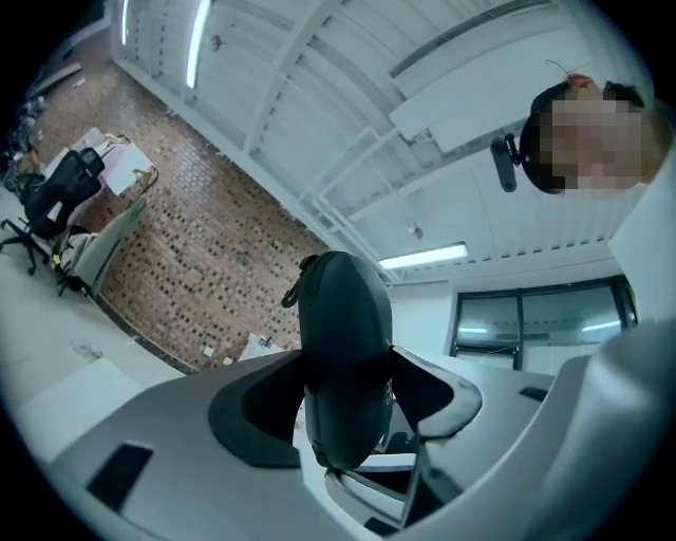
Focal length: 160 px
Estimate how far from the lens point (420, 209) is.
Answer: 182 cm.
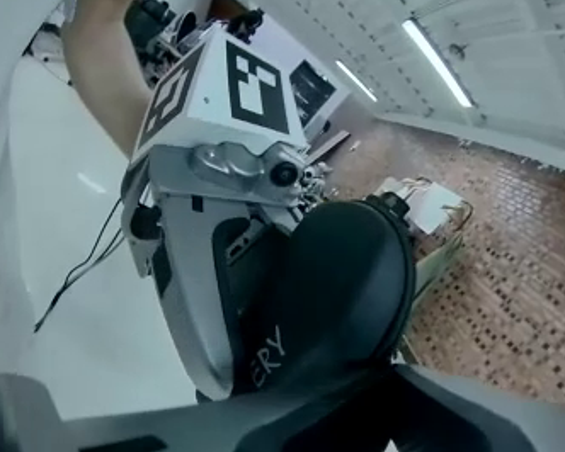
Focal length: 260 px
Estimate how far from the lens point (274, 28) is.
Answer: 547 cm.
